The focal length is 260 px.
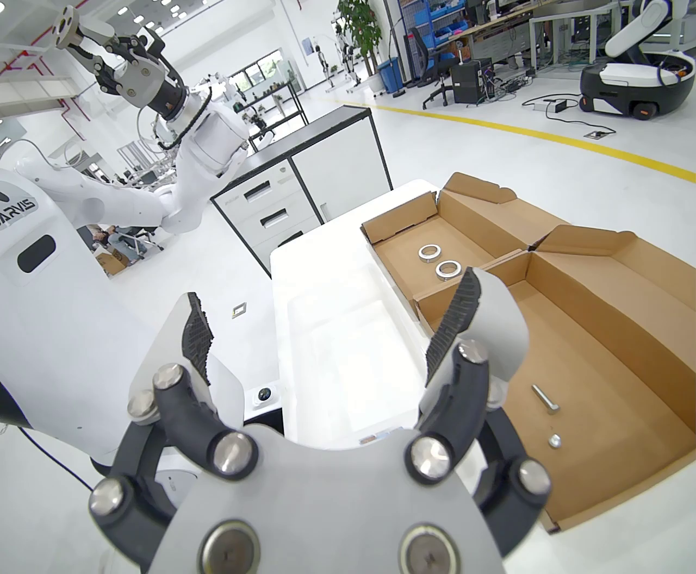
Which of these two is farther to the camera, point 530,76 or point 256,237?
point 530,76

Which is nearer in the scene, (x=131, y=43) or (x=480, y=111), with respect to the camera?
(x=131, y=43)

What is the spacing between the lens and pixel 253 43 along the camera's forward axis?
491.1 centimetres

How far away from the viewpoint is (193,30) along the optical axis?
463.9 cm

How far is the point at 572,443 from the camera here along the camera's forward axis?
28.5 centimetres

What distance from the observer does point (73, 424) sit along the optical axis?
1.128 feet

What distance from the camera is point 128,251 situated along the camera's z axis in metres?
3.605

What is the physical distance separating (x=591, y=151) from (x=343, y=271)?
2.149m

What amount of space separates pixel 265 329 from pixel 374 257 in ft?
3.984

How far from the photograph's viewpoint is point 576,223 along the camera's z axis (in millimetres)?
1316

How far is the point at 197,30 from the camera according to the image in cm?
464.8

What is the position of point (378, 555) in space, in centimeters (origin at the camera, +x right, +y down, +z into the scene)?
(0.8, 5.1, 4.5)

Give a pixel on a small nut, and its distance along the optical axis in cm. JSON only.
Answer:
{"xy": [555, 441], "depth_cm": 29.3}

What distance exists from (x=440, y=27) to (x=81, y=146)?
23.808 ft

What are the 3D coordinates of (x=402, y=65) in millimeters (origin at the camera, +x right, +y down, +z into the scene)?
(1201, -3741, 4434)

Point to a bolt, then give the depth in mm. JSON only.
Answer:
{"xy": [545, 400], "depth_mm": 324}

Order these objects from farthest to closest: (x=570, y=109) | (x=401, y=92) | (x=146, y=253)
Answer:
(x=401, y=92), (x=146, y=253), (x=570, y=109)

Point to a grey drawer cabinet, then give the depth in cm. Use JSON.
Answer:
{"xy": [304, 180], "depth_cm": 109.9}

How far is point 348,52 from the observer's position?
4.896 meters

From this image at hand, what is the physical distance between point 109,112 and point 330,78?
455.1 cm
